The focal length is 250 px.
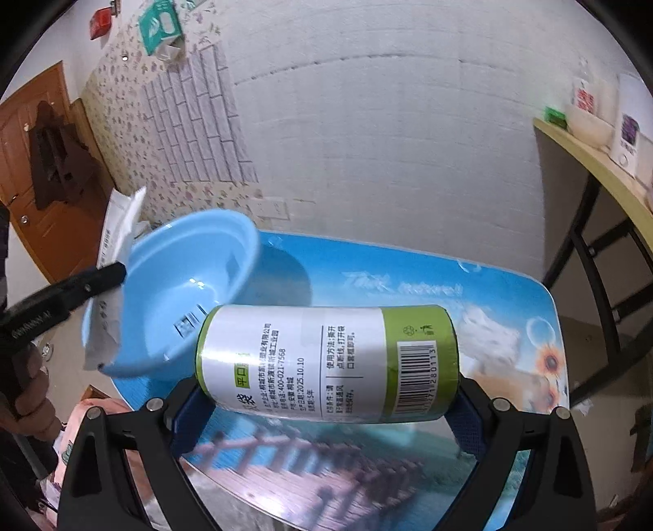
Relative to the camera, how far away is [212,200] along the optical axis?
1.083 meters

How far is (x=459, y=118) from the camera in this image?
18.11 inches

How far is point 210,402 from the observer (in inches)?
3.41

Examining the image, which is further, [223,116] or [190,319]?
[223,116]

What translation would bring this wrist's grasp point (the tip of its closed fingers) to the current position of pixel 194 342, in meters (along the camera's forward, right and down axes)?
(0.035, -0.101, 0.010)

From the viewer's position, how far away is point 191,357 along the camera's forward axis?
16.2 centimetres

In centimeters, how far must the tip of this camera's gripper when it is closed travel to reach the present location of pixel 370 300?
17.5

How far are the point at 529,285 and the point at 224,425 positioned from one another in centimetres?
41.9

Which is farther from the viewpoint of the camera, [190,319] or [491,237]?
[491,237]

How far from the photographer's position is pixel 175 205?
4.106ft

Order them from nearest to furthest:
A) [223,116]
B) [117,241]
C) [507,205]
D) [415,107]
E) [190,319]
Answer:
[117,241], [190,319], [415,107], [507,205], [223,116]

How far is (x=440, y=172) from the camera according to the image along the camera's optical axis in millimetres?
595

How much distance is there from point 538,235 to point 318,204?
75.9cm

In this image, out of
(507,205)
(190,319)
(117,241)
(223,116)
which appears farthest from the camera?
(223,116)

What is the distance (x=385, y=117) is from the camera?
547mm

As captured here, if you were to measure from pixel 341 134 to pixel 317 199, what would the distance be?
0.855ft

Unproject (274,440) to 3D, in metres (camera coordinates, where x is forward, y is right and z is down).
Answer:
(0.191, -0.049, 0.146)

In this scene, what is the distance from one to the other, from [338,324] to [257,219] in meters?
1.054

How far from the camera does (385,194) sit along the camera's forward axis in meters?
0.724

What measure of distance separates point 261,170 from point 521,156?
2.802 feet

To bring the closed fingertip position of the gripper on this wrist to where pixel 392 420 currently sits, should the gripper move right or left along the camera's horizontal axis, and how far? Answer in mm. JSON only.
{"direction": "right", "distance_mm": 23}

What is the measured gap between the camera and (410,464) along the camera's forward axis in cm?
16.1

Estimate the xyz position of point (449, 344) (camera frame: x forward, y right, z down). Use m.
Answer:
(0.077, 0.042, 0.022)

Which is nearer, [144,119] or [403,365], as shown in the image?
[403,365]

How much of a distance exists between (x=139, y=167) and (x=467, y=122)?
169.6 centimetres

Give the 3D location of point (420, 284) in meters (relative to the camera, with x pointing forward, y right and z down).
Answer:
(0.303, 0.119, 0.005)

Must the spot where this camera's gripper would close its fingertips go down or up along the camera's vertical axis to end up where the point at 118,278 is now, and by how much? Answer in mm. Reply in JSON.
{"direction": "up", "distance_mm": 38}
